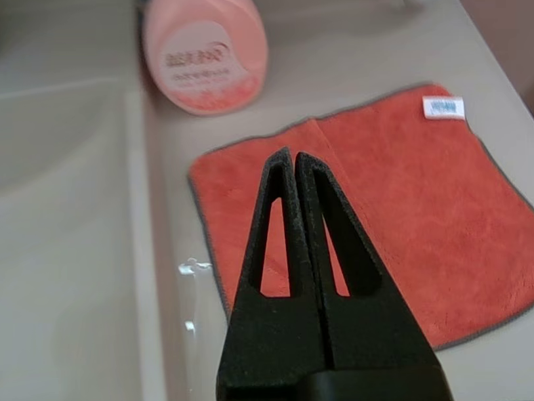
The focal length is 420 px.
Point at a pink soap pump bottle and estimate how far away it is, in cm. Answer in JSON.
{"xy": [204, 39], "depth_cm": 31.5}
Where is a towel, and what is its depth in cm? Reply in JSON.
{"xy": [478, 262], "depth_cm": 34.7}
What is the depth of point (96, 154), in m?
0.402
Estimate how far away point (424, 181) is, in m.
0.379
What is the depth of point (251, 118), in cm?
41.3
